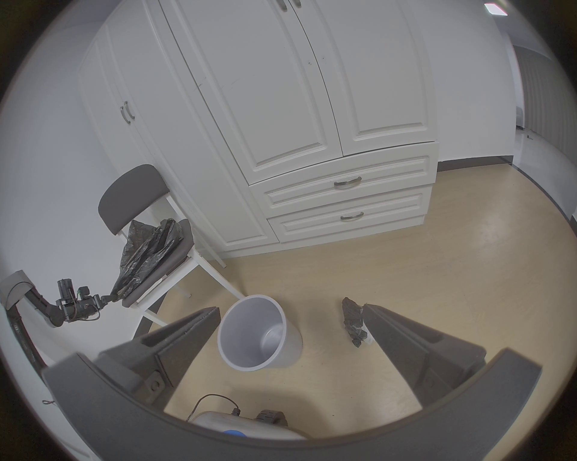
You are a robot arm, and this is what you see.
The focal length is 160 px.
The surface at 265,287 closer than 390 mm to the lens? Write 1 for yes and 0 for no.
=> 0
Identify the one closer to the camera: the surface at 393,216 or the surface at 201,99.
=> The surface at 201,99
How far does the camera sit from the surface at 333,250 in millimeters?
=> 798 mm
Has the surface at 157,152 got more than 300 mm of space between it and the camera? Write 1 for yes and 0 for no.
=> 1
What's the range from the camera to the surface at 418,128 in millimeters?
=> 396 mm
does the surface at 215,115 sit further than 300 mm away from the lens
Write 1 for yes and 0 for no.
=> 1
